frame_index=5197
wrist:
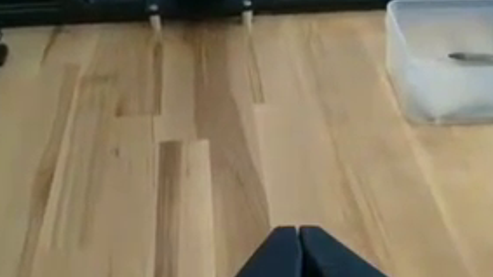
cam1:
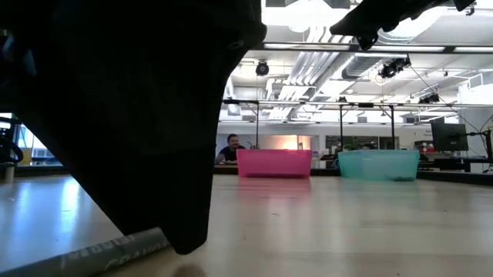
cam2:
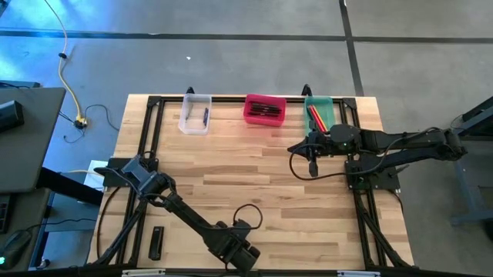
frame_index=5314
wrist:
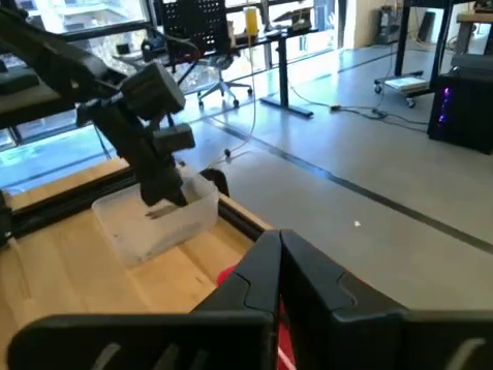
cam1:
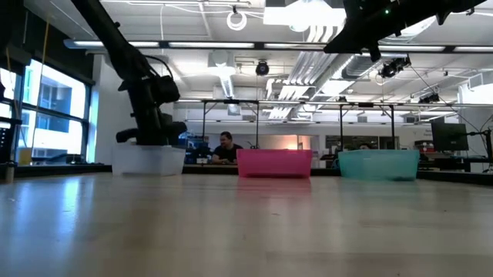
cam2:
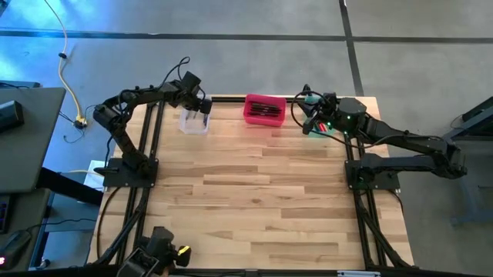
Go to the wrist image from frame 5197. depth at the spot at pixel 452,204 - 44.8 cm.
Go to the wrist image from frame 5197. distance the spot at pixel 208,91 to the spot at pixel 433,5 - 24.5 cm.
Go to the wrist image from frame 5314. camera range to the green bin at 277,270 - 7.5 cm.
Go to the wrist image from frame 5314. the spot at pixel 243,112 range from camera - 354.0 cm.
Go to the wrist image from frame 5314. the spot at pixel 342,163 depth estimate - 241.6 cm.
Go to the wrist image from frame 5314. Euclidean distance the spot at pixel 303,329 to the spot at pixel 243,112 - 355.6 cm.
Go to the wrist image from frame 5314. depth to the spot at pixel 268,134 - 298.9 cm.
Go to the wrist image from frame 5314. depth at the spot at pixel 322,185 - 220.7 cm.
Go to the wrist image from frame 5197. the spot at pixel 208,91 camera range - 56.6 cm.
